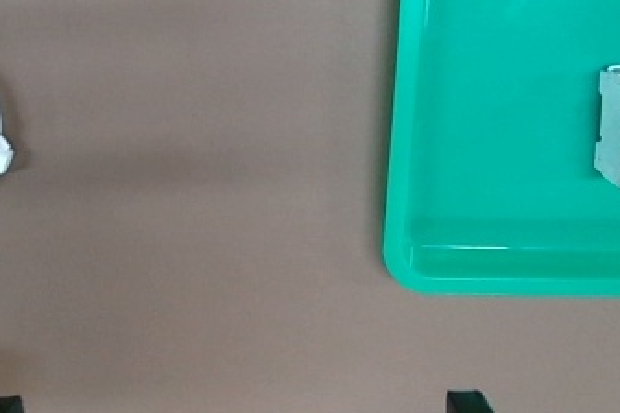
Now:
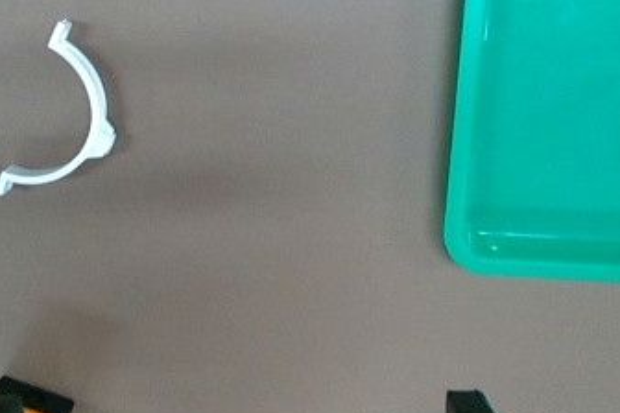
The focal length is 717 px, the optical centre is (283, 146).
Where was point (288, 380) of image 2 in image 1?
[220, 410]
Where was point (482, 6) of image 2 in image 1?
[420, 0]
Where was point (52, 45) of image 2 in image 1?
out of view
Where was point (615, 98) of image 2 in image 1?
[566, 98]
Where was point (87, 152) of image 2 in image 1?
out of view
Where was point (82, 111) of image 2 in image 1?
out of view
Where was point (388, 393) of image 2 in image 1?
out of view
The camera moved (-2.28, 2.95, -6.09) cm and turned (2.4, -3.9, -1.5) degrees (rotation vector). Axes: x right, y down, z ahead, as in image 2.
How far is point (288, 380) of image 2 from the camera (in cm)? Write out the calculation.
Same point in image 1: (220, 410)
Lens distortion: small
With the camera's turn undone = (220, 410) rotated by (-2.4, 3.9, 1.5) degrees = (261, 442)
Shift in y = 442 - 380 = 62 px
Pixels from centre = 442 - 146 = 296 px
Depth = (focal length * move down - pixels from centre * move ahead) / shift = (717 * 2.95 - 296 * (-6.09)) / 62 = (2115.15 - (-1802.64)) / 62 = 3917.79 / 62 = 63.2 cm
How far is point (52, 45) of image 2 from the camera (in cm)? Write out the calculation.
Same point in image 1: out of view, so can't triangulate
Estimated depth ≈ 54.8 cm
